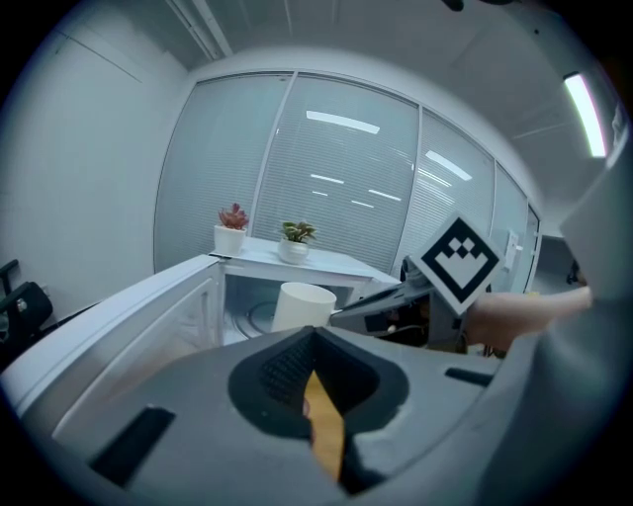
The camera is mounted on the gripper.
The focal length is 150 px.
Operator: What depth does the camera see the spot at pixel (369, 368) at in centimetres?
Robot: The estimated depth of the spot at pixel (369, 368) from the camera is 5.1 centimeters.
Operator: Okay, the spot at pixel (198, 160) versus the spot at pixel (213, 316): which one's closer to the camera?
Robot: In the comparison between the spot at pixel (198, 160) and the spot at pixel (213, 316), the closer to the camera is the spot at pixel (213, 316).
Operator: Does the camera see the spot at pixel (331, 219) from a shorter distance than the spot at pixel (229, 336)?
Robot: nope
Operator: What's the camera depth reading for the spot at pixel (411, 160) in centimetres?
Robot: The spot at pixel (411, 160) appears at a camera distance of 93.3 centimeters.
Operator: How far from the camera would you say the spot at pixel (315, 130) is in centimetres?
Robot: Along the camera's viewing axis, the spot at pixel (315, 130) is 91.4 centimeters out.
Operator: How much is the distance from the spot at pixel (229, 336) to the spot at pixel (331, 219) in centimetres?
Robot: The real-world distance between the spot at pixel (229, 336) and the spot at pixel (331, 219) is approximately 89.6 centimeters.
Operator: Could you work out the distance between the spot at pixel (198, 160) and the spot at pixel (411, 160) in centimetres?
Robot: The distance separating the spot at pixel (198, 160) and the spot at pixel (411, 160) is roughly 171.9 centimeters.
